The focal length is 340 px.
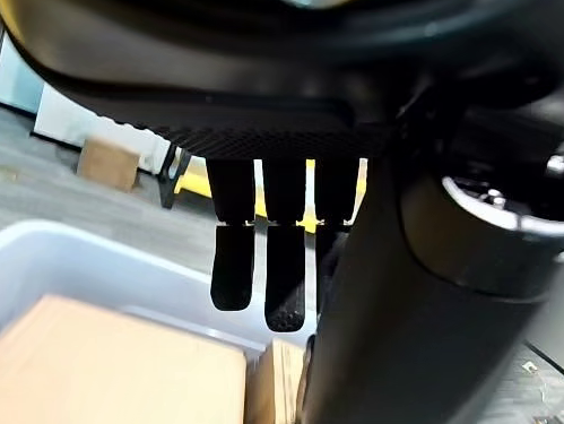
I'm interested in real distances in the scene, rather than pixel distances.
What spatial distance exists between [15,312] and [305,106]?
54.7 cm

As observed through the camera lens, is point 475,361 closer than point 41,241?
Yes

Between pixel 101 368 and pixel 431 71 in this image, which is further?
pixel 101 368

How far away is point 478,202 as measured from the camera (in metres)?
0.059

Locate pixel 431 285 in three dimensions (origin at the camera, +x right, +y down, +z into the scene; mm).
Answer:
(28, 14, 64)

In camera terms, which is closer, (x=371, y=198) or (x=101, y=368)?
(x=371, y=198)

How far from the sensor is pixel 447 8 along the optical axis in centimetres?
5.6

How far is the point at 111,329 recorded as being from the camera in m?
0.453

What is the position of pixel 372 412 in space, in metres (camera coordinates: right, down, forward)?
(0.023, 0.051, 0.084)

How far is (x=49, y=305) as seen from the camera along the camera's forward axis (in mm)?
446

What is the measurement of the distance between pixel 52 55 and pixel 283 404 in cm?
42.9

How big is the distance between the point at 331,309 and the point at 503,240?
0.044 m

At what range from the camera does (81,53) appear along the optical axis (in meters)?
0.066

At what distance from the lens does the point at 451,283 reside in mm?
62

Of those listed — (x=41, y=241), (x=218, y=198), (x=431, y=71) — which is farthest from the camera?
(x=41, y=241)

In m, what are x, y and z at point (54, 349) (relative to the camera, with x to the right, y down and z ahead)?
(-0.254, 0.155, 0.398)

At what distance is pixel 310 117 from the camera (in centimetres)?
6.6

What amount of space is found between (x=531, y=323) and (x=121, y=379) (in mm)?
442

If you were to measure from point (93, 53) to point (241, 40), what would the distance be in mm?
27

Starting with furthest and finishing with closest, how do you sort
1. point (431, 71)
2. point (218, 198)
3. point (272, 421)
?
1. point (272, 421)
2. point (218, 198)
3. point (431, 71)

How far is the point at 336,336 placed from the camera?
0.085 metres

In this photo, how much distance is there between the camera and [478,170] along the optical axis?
0.203 ft
